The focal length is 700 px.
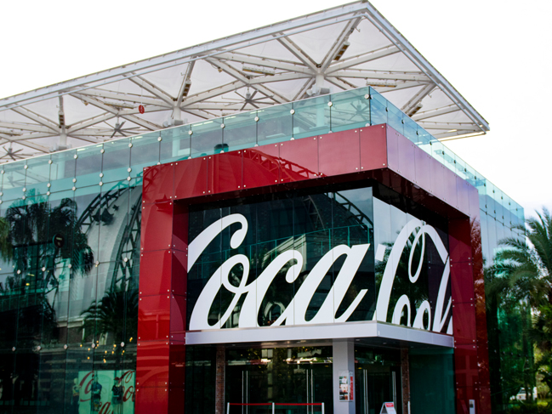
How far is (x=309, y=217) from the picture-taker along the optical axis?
22.4 metres

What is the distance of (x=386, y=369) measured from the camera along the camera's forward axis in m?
24.7

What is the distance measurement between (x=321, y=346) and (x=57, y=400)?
9645mm

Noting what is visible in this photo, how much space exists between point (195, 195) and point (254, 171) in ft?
7.51

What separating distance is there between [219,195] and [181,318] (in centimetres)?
426

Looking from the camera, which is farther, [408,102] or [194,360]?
[408,102]

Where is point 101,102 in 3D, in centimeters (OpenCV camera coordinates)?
(-796, -477, 3193)

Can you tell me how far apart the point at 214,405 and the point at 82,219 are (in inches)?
328

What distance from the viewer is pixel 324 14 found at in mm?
23831

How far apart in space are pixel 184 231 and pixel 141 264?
5.96 ft

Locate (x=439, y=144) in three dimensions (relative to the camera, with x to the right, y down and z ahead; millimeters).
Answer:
(5900, -2272, 25128)

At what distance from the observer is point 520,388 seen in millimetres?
31030

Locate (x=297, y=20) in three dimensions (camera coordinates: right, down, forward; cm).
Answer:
(74, -646, 2427)

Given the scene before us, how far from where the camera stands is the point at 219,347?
78.3ft

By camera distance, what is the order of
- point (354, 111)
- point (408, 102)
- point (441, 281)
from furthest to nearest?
point (408, 102), point (441, 281), point (354, 111)

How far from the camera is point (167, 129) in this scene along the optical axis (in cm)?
2443

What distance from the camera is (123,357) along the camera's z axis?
23468 millimetres

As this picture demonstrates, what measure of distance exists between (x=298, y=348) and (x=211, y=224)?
516 centimetres

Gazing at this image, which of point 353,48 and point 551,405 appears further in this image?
point 551,405

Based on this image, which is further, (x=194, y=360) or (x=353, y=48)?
(x=353, y=48)

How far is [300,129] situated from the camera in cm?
2219

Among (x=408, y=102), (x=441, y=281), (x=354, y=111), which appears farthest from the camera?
(x=408, y=102)

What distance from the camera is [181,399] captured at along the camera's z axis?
2228cm
